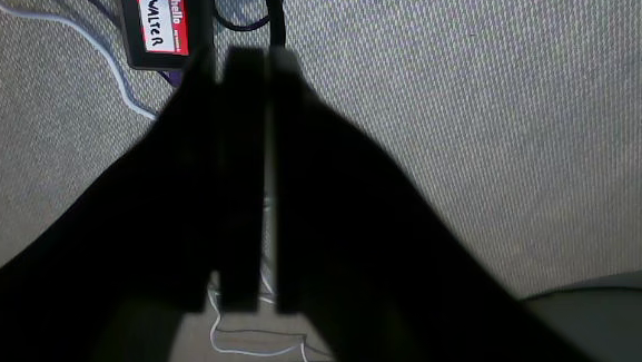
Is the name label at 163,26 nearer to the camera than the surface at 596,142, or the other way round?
name label at 163,26
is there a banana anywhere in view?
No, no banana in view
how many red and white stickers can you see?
There is one red and white sticker.
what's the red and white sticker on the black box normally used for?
Showing a name
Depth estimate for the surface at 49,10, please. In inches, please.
27.4
